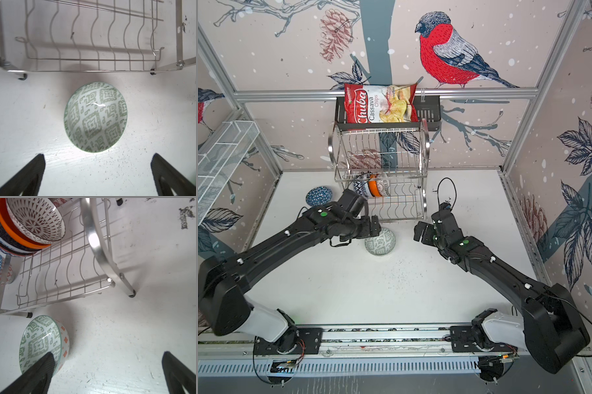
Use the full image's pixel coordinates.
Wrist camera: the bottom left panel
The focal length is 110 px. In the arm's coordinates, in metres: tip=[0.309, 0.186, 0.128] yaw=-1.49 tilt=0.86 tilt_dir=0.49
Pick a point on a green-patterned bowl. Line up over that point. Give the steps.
Green-patterned bowl: pixel (40, 342)
Where the gripper would land: (134, 343)
Error right in the image ~ -0.217 m
Error up in the image ~ -0.003 m
Image right, in the arm's axes = (cos(yaw), sin(yaw)) = (cos(-1.49), sin(-1.49)) = (0.081, -0.997)
Image up, in the arm's axes = (-sin(yaw), cos(yaw)) = (0.997, 0.081)
Move = error right * image right + error up * image up = -0.217 * (0.081, -0.997) + (-0.003) * (0.997, 0.081) = (-0.021, 0.216) m
New position = tip + move = (0.309, 0.186) + (-0.021, 0.216) = (0.288, 0.402) m
Distance to move = sqrt((-0.021)**2 + 0.216**2) = 0.217 m
Lined up already (within 0.02 m)? 0.217 >= 0.02, so no
